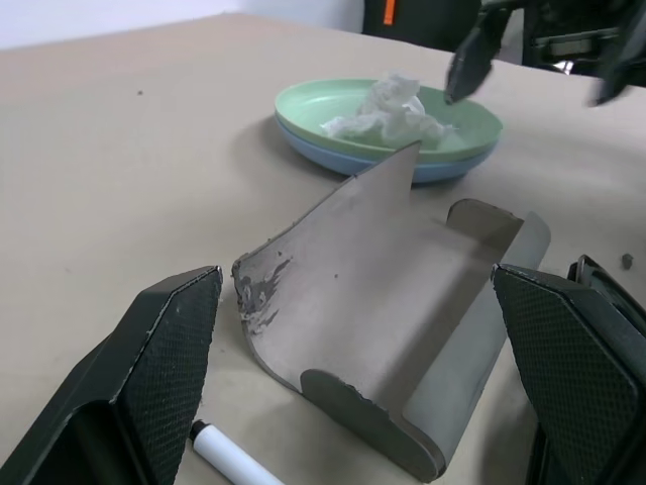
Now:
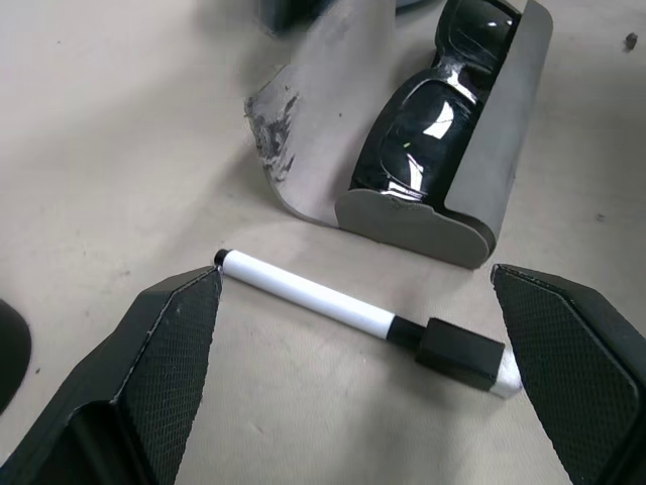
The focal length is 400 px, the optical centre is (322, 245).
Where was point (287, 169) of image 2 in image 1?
[266, 323]
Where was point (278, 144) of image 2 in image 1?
[261, 301]
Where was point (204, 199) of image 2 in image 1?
hidden
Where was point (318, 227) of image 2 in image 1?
[282, 388]
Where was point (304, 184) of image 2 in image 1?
[282, 338]
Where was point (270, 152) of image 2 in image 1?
[250, 308]
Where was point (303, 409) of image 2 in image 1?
out of view
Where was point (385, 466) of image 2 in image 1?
out of view
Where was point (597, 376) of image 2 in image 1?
on the gripper
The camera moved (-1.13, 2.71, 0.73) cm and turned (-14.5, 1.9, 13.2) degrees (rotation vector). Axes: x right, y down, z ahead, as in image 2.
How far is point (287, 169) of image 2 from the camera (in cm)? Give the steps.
In image 1: (266, 323)
Lens distortion: small
Corrected for the turn = (266, 323) rotated by (14.5, -1.9, -13.2) degrees = (261, 234)
Shift in y = 234 - 169 = 65 px
Pixels from centre = 234 - 245 = -11 px
Depth = (focal length × move down - pixels from centre × move ahead) / shift = (400 × 2.71 - (-11) × 0.73) / 65 = (1084 - (-8.03)) / 65 = 1092.03 / 65 = 16.8 cm
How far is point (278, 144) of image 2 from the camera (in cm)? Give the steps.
In image 1: (261, 301)
Lens distortion: small
Corrected for the turn = (261, 301) rotated by (14.5, -1.9, -13.2) degrees = (251, 214)
Shift in y = 214 - 144 = 70 px
Pixels from centre = 214 - 245 = -31 px
Depth = (focal length × move down - pixels from centre × move ahead) / shift = (400 × 2.71 - (-31) × 0.73) / 70 = (1084 - (-22.63)) / 70 = 1106.63 / 70 = 15.8 cm
